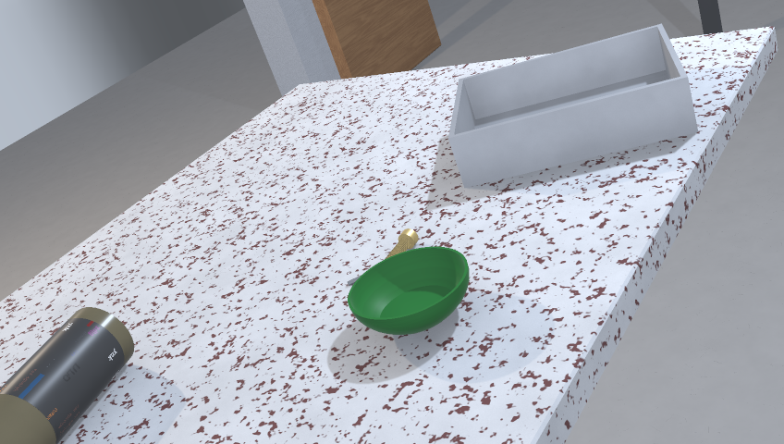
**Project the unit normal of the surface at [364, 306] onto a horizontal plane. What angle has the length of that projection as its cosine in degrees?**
approx. 35 deg

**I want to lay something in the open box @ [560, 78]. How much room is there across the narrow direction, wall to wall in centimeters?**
approx. 15 centimeters

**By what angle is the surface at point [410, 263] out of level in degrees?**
approx. 69 deg

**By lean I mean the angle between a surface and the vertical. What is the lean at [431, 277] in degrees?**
approx. 47 deg

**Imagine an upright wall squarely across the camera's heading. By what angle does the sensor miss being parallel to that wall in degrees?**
approx. 25 deg

